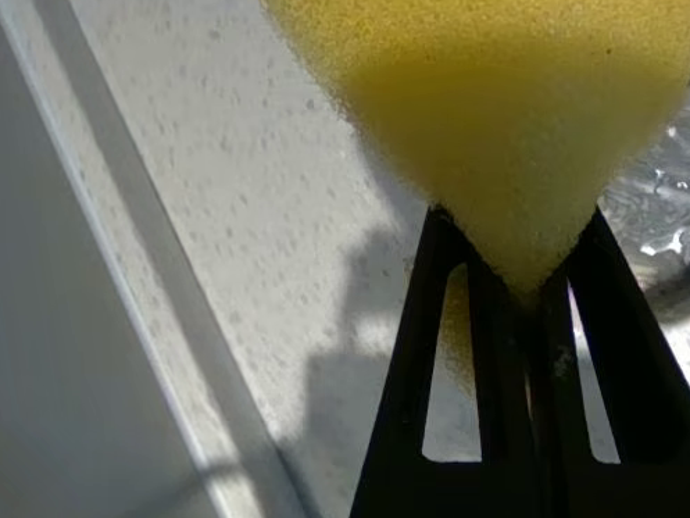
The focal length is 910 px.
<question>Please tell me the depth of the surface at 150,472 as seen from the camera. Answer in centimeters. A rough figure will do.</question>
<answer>about 32 cm</answer>
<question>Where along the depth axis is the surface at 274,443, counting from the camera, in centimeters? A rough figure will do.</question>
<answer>about 38 cm</answer>
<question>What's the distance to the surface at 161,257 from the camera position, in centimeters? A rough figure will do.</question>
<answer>about 37 cm</answer>
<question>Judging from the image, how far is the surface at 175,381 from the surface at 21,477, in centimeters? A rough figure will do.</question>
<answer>about 9 cm</answer>
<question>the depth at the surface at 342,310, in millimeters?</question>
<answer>about 380 mm</answer>
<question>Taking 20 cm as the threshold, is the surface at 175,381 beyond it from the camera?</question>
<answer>yes</answer>
